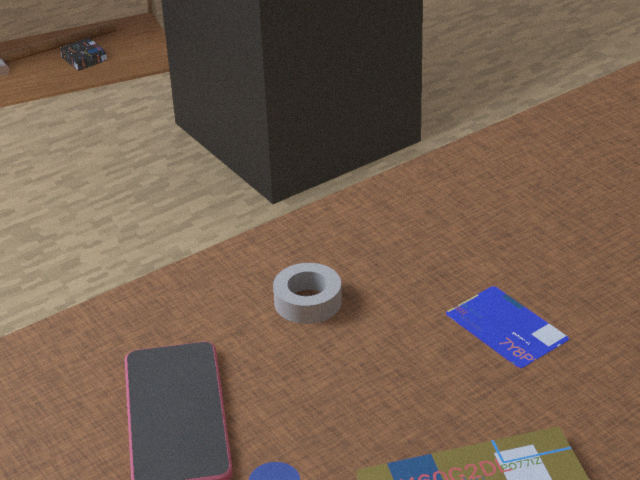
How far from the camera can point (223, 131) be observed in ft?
8.702

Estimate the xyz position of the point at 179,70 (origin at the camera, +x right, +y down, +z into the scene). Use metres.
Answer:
(-0.284, -0.343, 2.719)

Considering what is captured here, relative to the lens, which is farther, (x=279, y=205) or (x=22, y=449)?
(x=279, y=205)

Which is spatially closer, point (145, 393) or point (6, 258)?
point (145, 393)

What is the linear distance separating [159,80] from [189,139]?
261 mm

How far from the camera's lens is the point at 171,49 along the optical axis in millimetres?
2713

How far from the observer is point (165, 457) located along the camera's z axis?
3.110 feet

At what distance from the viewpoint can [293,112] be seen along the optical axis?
2.505 meters

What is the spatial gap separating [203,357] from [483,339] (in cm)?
21.8

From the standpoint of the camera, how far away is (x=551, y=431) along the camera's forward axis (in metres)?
0.955

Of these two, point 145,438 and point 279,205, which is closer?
point 145,438

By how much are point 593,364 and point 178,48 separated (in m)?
1.796

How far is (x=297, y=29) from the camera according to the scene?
241.2cm

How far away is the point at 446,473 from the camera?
3.037 ft

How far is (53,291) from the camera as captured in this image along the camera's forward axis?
2405 mm

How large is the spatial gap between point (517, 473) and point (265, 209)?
169.2cm

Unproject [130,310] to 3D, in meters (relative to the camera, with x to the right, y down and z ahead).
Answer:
(-0.154, 0.057, 1.092)

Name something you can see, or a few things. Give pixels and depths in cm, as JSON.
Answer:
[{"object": "phone", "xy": [176, 414], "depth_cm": 98.2}]
